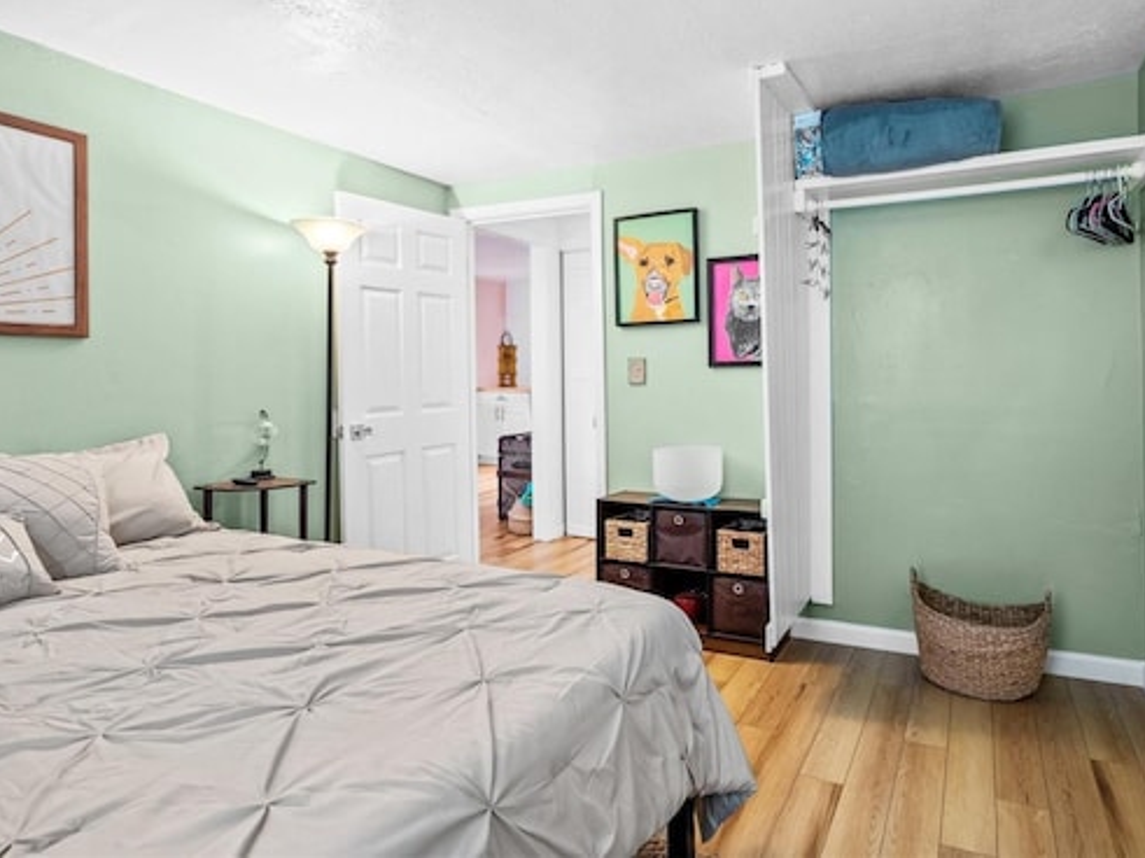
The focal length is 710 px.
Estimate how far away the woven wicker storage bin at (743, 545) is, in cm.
317.6
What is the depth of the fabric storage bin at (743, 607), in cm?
318.2
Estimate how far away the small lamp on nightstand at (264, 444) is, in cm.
316.4
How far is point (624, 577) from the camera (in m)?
3.472
